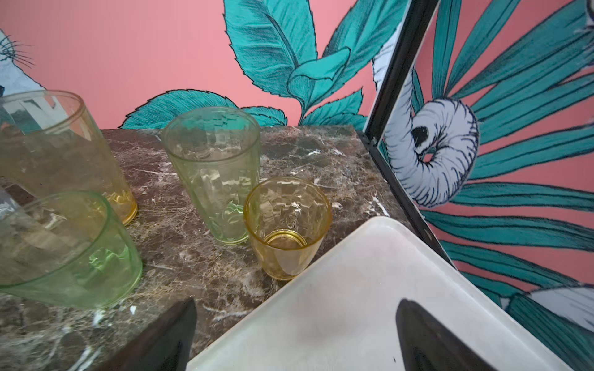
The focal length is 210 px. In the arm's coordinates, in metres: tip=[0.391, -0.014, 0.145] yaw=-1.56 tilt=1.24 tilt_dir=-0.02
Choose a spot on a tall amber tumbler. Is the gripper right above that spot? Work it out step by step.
Tall amber tumbler: pixel (56, 156)
Spot straight below the gripper: (280, 362)
Error right in the picture ≈ -0.205 m
Error up in the picture ≈ 0.120 m
Picture right, in the arm's axes = (cos(yaw), sin(yaw)) = (cos(-1.56), sin(-1.56)) = (0.011, -1.000)
Picture up, in the arm's axes = (-sin(yaw), cos(yaw)) = (1.000, 0.011)
Move = error right × picture right + error up × picture up = -0.205 × (0.011, -1.000) + 0.120 × (1.000, 0.011) = (0.118, 0.206) m
New position = tip + move = (0.391, -0.014) + (0.118, 0.206) = (0.509, 0.192) m
Length of the move = √(0.118² + 0.206²) = 0.237 m
Lined up (within 0.02 m)? 0.237 ≥ 0.02, so no
